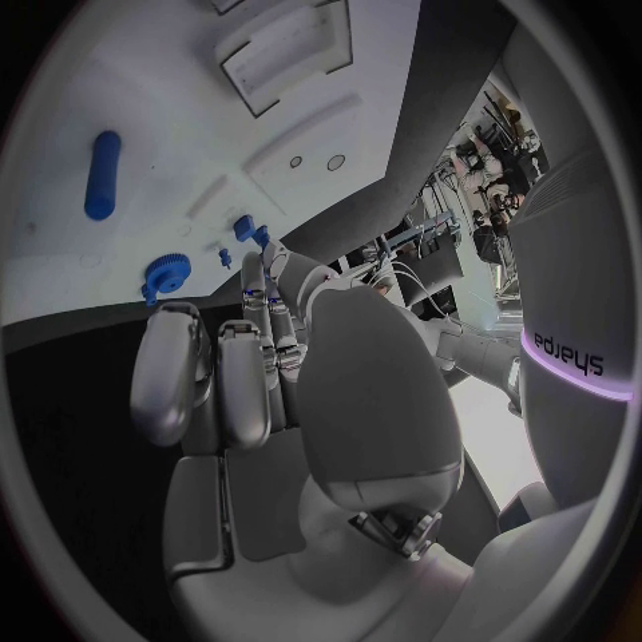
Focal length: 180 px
greater camera distance (the spot at pixel (181,183), the spot at pixel (182,289)): the spot at pixel (182,289)
camera depth of the spot at pixel (314,230): 35.7 centimetres
depth reading for the spot at pixel (171,181): 9.8 centimetres
distance the spot at pixel (401,238) to the spot at pixel (314,230): 108.4 centimetres
